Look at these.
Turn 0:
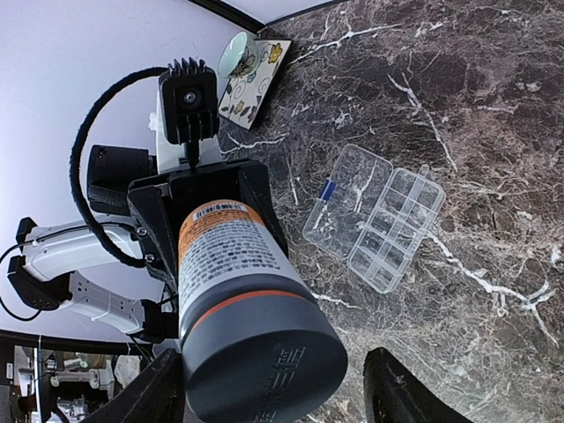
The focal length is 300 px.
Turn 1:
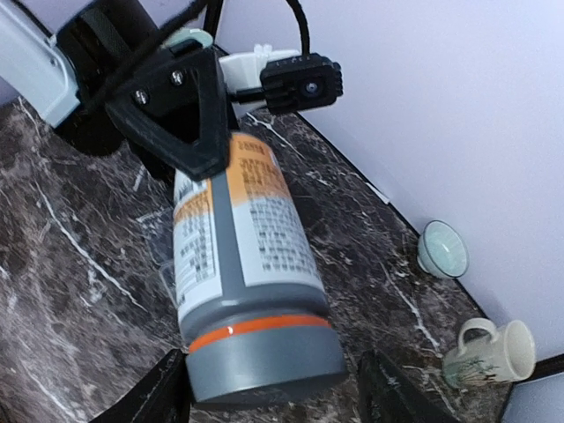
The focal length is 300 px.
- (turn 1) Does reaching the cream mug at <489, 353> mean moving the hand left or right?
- right
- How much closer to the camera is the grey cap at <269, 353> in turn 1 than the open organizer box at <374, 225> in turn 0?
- 26.7 cm
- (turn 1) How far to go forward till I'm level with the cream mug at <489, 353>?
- roughly 14.1 cm
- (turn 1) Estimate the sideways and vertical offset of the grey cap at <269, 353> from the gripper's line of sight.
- left 0.1 cm, then up 2.2 cm
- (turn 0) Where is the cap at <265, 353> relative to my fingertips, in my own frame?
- left 0.2 cm, then up 2.3 cm, then back 1.2 cm
